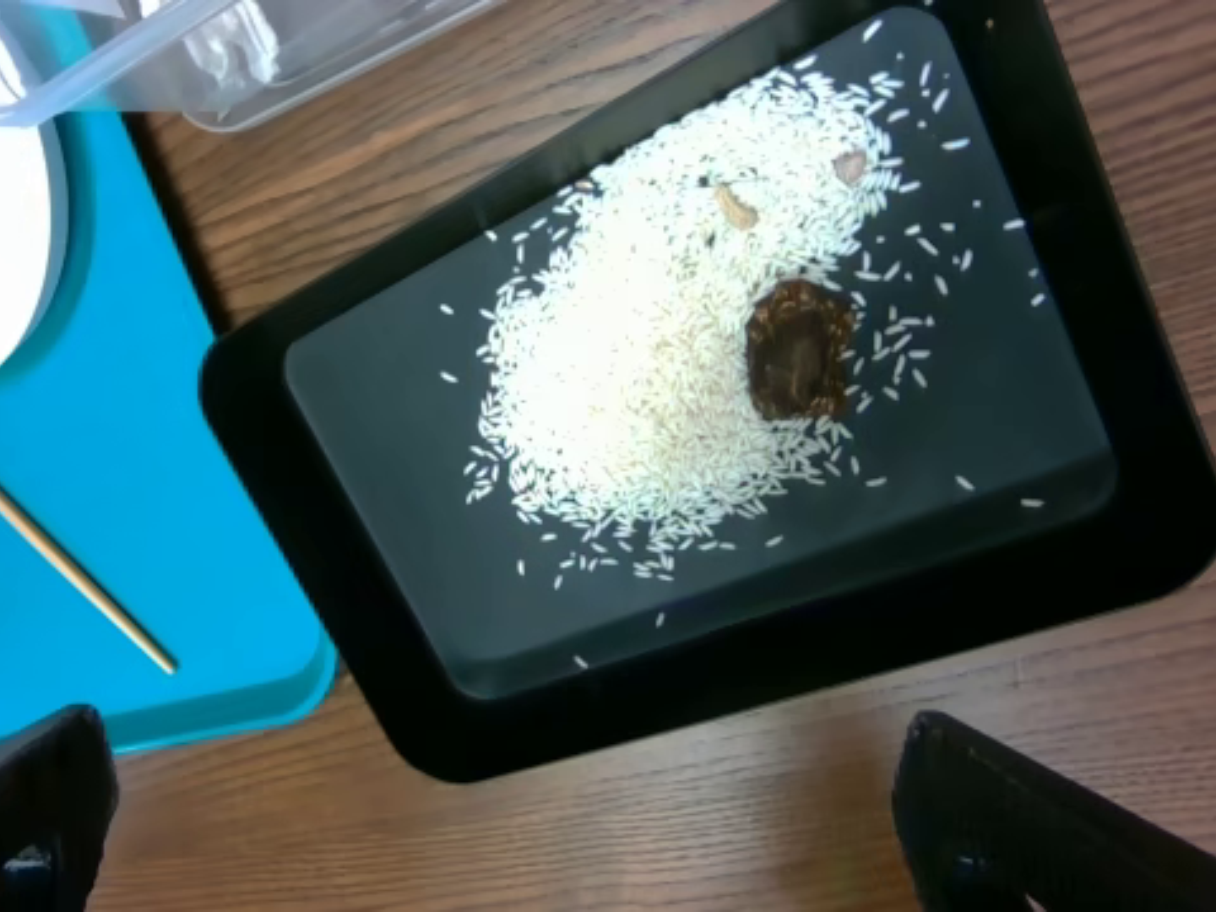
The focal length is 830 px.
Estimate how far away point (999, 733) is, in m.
0.283
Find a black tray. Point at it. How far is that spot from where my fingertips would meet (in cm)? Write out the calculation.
Where the fingertips would meet: pixel (498, 754), depth ≈ 9.5 cm
Black tray: pixel (920, 571), depth ≈ 27.3 cm
Ahead = object depth − fingertip depth = 27.3 − 9.5 = 17.8 cm
Right of the fingertips ≈ 14.1 cm
Down from the fingertips ≈ 0.5 cm
Total distance = √(ahead² + right² + down²) = √(17.8² + 14.1² + 0.5²) = 22.7 cm
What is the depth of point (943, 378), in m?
0.254
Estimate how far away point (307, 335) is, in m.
0.310
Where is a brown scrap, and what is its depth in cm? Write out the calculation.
Position in the image: (801, 325)
Edges: (800, 282), (800, 416)
Apparent span = 416 − 282 = 134 px
Actual span ≈ 4.2 cm
Distance = focal length × actual span ÷ apparent span = 830 × 4.2 ÷ 134 = 26.0 cm
